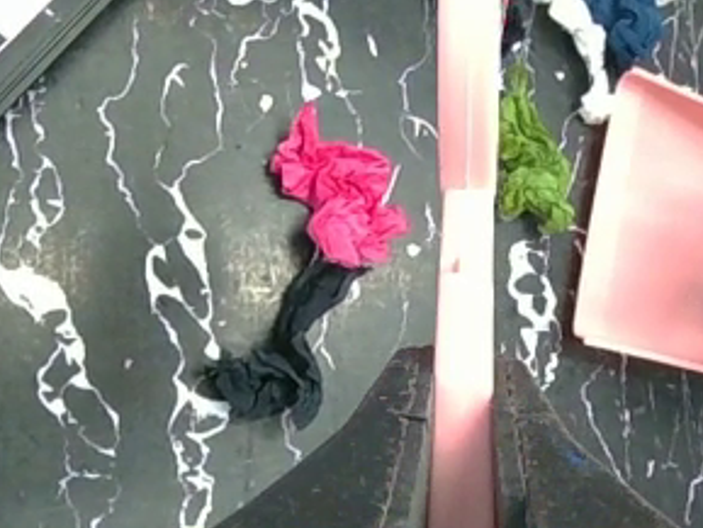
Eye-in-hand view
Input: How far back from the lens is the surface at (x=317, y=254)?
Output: The surface at (x=317, y=254) appears at a camera distance of 40.6 cm.
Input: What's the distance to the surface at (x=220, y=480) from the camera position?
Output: The range from the camera to the surface at (x=220, y=480) is 38.5 cm.
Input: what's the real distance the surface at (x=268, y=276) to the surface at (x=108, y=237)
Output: From the surface at (x=268, y=276) to the surface at (x=108, y=237) it is 6.5 cm.
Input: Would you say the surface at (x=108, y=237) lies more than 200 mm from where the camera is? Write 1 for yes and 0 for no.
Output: 1
